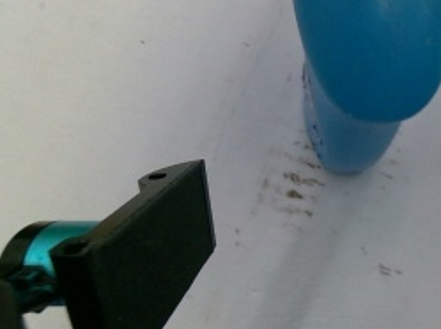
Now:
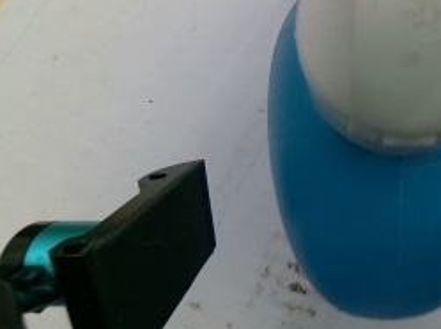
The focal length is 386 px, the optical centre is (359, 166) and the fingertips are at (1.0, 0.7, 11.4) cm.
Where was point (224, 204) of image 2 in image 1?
[221, 128]
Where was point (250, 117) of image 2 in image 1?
[238, 51]
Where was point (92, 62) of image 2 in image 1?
[80, 8]
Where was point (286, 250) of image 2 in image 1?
[281, 162]
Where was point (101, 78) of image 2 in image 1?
[90, 22]
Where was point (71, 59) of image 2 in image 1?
[59, 5]
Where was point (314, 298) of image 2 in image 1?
[310, 201]
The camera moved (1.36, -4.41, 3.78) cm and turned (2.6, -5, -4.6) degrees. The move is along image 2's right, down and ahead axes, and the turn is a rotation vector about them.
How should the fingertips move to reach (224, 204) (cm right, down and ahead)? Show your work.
Match in image 1: (221, 128)
Lens distortion: small
With the camera's turn undone = (221, 128) rotated by (-2.6, 5, 4.6) degrees = (261, 137)
Disparity in y = 137 - 204 = -67 px
Pixels from centre = 137 - 166 = -29 px
Depth = (focal length × move down - pixels from centre × move ahead) / disparity = (386 × (-4.41) - (-29) × 3.78) / (-67) = (-1702.26 - (-109.62)) / (-67) = -1592.64 / (-67) = 23.8 cm
Right of the camera = (x - centre x) × depth / focal length = (224 - 359) × 23.8 / 386 = -8.3 cm
Down from the camera = (y - centre y) × depth / focal length = (204 - 166) × 23.8 / 386 = 2.3 cm
Offset = (right, down, depth) - fingertips = (-8.3, 2.3, 23.8) - (1.0, 0.7, 11.4) = (-9.3, 1.6, 12.4) cm
Between the fingers? no
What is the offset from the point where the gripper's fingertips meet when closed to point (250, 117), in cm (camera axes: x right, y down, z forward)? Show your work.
Match in image 1: (238, 51)
Lens distortion: small
With the camera's turn undone = (238, 51) rotated by (-2.6, 5, 4.6) degrees = (284, 64)
Disparity in y = 64 - 117 = -53 px
Pixels from centre = 64 - 166 = -102 px
Depth = (focal length × move down - pixels from centre × move ahead) / disparity = (386 × (-4.41) - (-102) × 3.78) / (-53) = (-1702.26 - (-385.56)) / (-53) = -1316.7 / (-53) = 24.8 cm
Right of the camera = (x - centre x) × depth / focal length = (250 - 359) × 24.8 / 386 = -7.0 cm
Down from the camera = (y - centre y) × depth / focal length = (117 - 166) × 24.8 / 386 = -3.1 cm
Offset = (right, down, depth) - fingertips = (-7.0, -3.1, 24.8) - (1.0, 0.7, 11.4) = (-8.0, -3.8, 13.4) cm
Between the fingers? no
